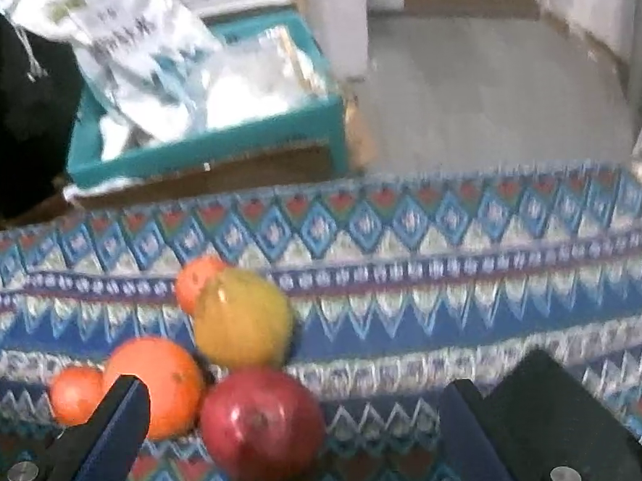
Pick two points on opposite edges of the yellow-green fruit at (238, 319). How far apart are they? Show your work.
Actual span: about 6.1 cm
Endpoints: (196, 307), (292, 335)
Span in the image = sqrt((292 - 196)^2 + (335 - 307)^2) = 100 px
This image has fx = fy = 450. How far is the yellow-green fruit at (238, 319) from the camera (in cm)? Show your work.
Depth = focal length * actual span / span in the image = 450 * 6.1 / 100 = 27.4 cm
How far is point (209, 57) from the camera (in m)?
0.502
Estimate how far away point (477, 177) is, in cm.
35.1
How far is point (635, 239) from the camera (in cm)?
29.9
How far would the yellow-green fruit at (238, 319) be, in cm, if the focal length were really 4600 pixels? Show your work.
Depth = focal length * actual span / span in the image = 4600 * 6.1 / 100 = 280.6 cm
